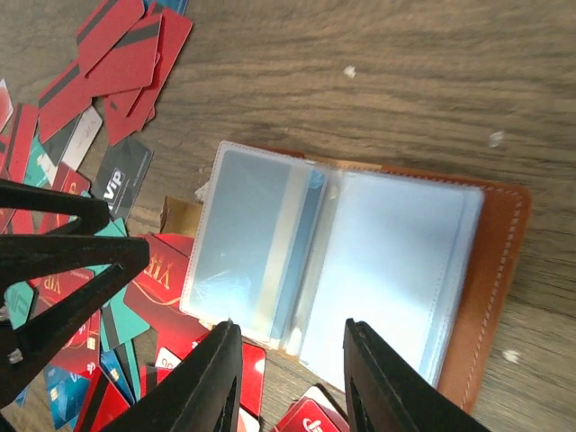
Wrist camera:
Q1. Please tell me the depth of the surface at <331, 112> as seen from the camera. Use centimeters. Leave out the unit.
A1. 18

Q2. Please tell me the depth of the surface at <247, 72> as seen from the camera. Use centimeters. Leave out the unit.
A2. 21

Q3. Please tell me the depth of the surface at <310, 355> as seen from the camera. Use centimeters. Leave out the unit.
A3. 16

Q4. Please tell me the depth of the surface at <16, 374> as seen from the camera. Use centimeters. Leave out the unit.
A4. 13

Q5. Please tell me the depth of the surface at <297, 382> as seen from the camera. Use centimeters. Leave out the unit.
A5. 18

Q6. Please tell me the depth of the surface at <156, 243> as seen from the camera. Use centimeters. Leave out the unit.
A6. 24

